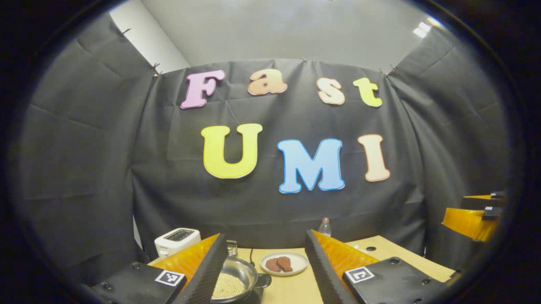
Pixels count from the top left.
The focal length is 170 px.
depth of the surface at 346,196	83 centimetres.
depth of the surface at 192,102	98 centimetres.
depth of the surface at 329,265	7 centimetres.
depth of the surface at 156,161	83 centimetres.
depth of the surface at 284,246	77 centimetres.
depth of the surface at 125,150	75 centimetres.
